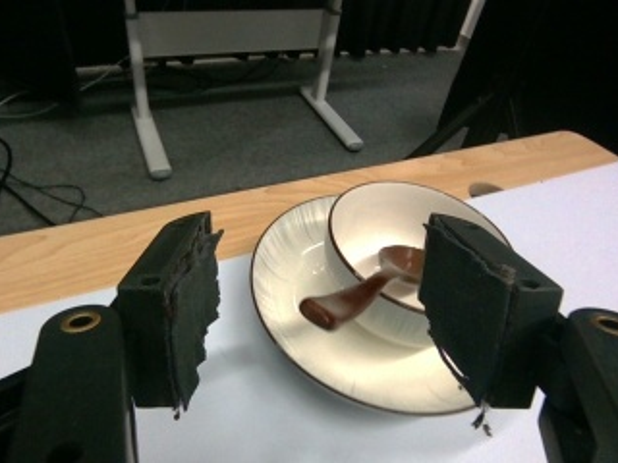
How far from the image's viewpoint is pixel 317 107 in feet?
5.86

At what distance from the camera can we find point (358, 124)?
1828mm

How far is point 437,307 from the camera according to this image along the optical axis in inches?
3.93

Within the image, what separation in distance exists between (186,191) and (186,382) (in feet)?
4.38

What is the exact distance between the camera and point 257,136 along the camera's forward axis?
1.65 meters

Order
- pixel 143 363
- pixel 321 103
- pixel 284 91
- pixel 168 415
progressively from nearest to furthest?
pixel 143 363 < pixel 168 415 < pixel 321 103 < pixel 284 91

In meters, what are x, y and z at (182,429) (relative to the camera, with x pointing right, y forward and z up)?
(-0.069, 0.223, -0.108)

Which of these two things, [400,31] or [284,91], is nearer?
[284,91]

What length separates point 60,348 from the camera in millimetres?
60

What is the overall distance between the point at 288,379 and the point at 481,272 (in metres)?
0.20

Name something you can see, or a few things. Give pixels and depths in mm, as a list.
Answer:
- spoon handle (342,301): 170 mm
- cup (383,224): 300 mm

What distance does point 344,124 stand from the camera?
171.6 centimetres

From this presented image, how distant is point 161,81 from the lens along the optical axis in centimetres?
186.6

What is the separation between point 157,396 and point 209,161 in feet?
4.84

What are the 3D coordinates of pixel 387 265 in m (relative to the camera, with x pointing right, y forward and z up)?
(0.052, 0.289, -0.023)

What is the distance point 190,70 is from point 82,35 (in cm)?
49.7

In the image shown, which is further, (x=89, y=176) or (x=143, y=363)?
(x=89, y=176)

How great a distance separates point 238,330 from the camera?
0.895ft
